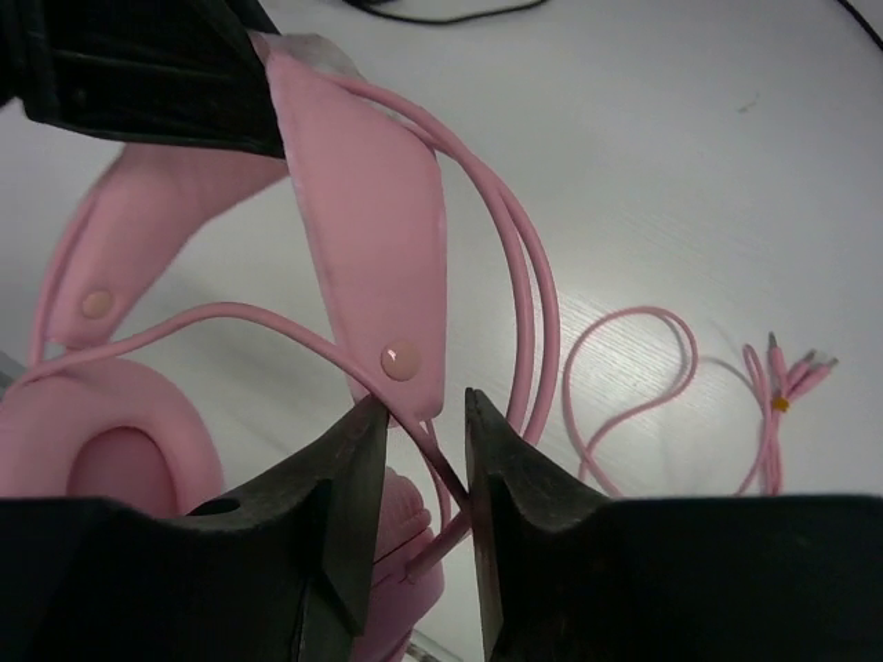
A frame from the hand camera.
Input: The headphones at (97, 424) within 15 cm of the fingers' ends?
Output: yes
